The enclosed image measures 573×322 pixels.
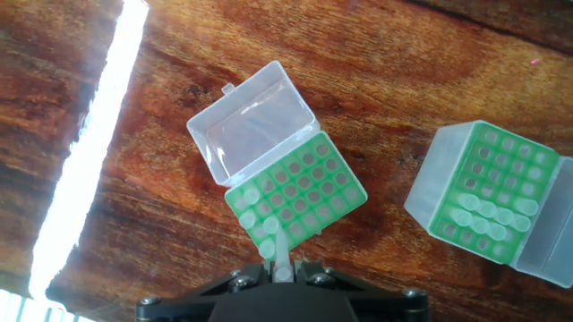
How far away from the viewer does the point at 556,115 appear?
0.52m

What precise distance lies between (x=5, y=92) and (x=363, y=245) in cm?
52.9

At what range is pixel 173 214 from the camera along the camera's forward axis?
21.78 inches

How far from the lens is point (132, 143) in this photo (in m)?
0.55

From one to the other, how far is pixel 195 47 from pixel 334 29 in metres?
0.18

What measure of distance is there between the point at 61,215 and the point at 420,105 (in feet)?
1.67

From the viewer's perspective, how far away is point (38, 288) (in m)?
0.57

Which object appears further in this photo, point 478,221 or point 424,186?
point 424,186

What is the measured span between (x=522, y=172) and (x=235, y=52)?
364 millimetres

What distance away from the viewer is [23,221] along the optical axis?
56.2 cm

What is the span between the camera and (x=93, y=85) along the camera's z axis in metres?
0.55

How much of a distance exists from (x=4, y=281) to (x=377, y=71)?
59.0 cm

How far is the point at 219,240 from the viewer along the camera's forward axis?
55.2 centimetres

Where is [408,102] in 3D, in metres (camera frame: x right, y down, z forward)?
(0.157, -0.072, 0.531)

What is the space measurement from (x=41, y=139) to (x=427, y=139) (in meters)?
0.52

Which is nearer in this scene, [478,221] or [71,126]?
[478,221]

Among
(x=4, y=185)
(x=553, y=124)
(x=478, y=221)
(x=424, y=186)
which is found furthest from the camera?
(x=4, y=185)

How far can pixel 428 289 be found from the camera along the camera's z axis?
1.783 ft

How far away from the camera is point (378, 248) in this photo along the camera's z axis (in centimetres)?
54.3

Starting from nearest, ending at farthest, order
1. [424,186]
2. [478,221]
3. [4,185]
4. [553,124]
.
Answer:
1. [478,221]
2. [424,186]
3. [553,124]
4. [4,185]

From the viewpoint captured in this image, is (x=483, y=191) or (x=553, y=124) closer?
(x=483, y=191)

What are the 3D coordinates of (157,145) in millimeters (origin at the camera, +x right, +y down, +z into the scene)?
(-179, -16, 549)

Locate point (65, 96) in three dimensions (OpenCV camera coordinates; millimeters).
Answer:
(-302, -83, 550)
